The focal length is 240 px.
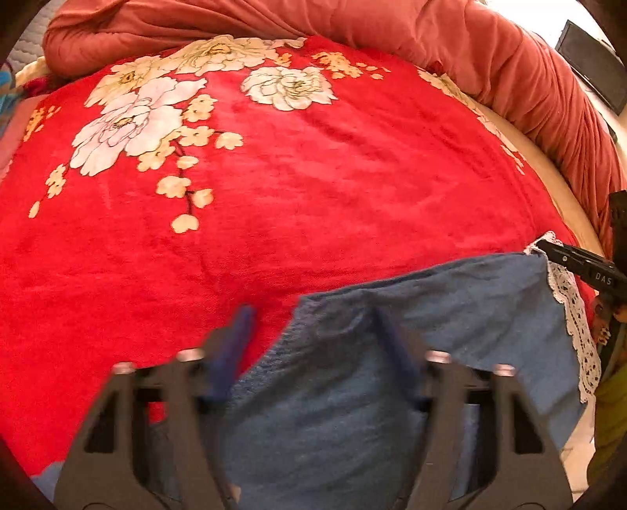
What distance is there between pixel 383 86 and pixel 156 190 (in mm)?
303

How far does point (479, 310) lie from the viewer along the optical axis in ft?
0.406

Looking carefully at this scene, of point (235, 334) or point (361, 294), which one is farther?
point (361, 294)

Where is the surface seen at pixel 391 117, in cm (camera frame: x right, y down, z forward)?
(8.8, -15.0, 23.1)

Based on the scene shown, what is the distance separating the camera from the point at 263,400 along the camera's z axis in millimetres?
82

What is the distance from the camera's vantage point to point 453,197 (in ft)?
0.612

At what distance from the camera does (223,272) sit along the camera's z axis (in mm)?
119

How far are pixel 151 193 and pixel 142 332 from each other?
91 mm

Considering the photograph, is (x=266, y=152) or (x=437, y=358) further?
(x=266, y=152)

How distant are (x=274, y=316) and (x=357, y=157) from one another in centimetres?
13.9

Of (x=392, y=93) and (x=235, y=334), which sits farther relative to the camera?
(x=392, y=93)

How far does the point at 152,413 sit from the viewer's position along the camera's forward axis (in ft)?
0.249

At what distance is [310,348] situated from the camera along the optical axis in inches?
3.73

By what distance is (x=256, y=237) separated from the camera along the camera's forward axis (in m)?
0.132

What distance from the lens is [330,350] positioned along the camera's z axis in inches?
3.83

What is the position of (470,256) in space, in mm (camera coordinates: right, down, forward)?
(120, 4, 157)

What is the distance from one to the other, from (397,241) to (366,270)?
0.109 ft
